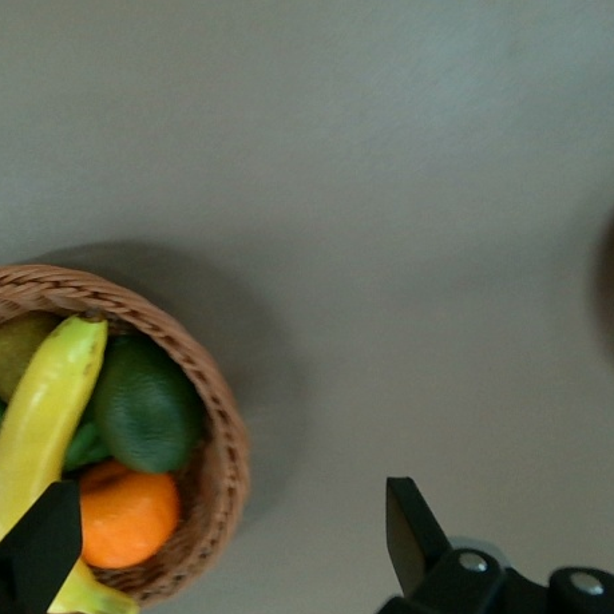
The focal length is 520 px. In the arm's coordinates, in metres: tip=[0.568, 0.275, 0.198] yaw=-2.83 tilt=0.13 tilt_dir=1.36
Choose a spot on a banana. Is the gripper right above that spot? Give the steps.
Banana: pixel (39, 424)
Spot straight below the gripper: (268, 321)
Offset right in the image ≈ -0.120 m
Offset up in the image ≈ -0.033 m
Image right, in the arm's axes = (cos(yaw), sin(yaw)) = (cos(-2.83), sin(-2.83)) = (-0.952, -0.307)
Image up, in the arm's axes = (-sin(yaw), cos(yaw)) = (0.307, -0.952)
Move = offset right · image right + offset up · image up = -0.120 · (-0.952, -0.307) + (-0.033) · (0.307, -0.952) = (0.104, 0.068) m
Goal = tip + move = (0.568, 0.275) + (0.104, 0.068) = (0.672, 0.343) m
Length of the move = √(0.104² + 0.068²) = 0.124 m
Lined up (within 0.02 m)? 0.124 ≥ 0.02, so no
